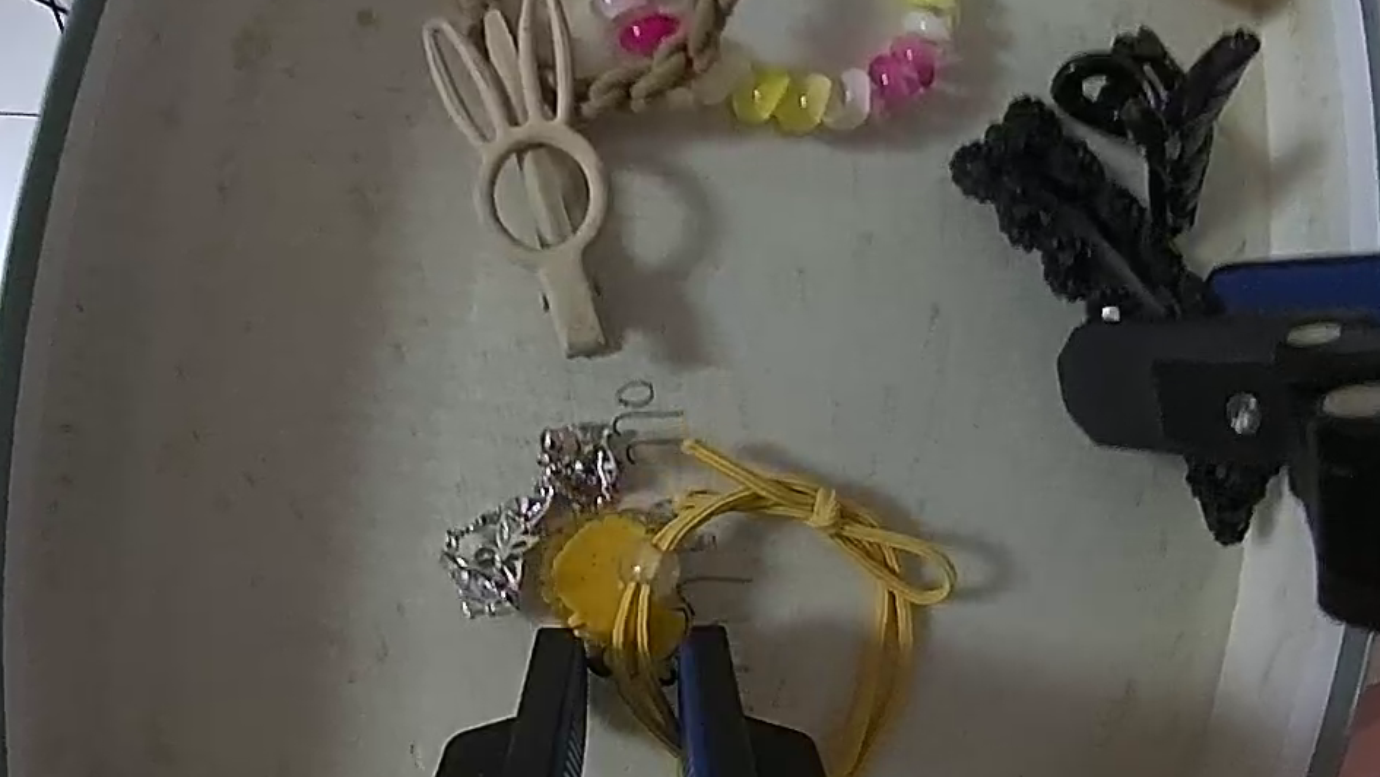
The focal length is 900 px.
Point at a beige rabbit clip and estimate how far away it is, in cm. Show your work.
Position in the image: (516, 114)
Edge pixels: (473, 199), (598, 157)
Span in pixels = sqrt((598 - 473)**2 + (199 - 157)**2) = 132 px
Actual span ~ 1.8 cm
Depth = focal length * actual span / span in pixels = 900 * 1.8 / 132 = 12.3 cm
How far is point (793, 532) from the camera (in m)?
0.134
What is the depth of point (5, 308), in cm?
9.6
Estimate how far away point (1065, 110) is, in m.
0.136
